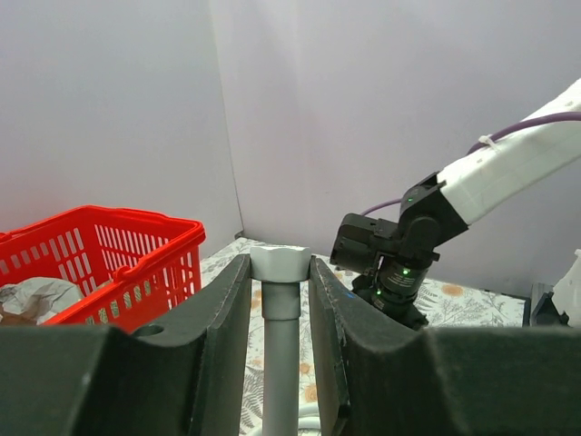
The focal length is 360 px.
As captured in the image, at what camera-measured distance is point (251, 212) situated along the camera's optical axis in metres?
1.044

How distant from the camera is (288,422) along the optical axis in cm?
14.0

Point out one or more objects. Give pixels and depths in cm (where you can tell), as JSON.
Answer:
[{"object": "red basket", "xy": [136, 262]}, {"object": "hose", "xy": [282, 363], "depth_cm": 13.8}]

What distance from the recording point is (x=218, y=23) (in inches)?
33.64

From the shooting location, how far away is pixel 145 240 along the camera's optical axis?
0.599m

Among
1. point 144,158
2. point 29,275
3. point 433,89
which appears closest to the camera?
point 29,275

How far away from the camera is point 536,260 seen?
0.676 m

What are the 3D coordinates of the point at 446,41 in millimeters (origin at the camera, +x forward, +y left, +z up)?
(615, -284, 314)

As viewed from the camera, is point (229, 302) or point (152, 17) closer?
point (229, 302)

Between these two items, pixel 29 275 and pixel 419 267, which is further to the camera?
pixel 29 275

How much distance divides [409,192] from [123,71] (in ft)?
2.015

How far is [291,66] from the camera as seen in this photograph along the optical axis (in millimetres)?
794

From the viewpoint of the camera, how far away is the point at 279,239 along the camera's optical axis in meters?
1.022

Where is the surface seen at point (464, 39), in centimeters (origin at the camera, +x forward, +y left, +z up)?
(60.0, -30.9, 31.0)

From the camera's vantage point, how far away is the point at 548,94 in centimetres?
56.7

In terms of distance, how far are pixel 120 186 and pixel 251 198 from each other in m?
0.372

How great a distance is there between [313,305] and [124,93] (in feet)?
2.469

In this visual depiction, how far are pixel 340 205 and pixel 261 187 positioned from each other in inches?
9.34
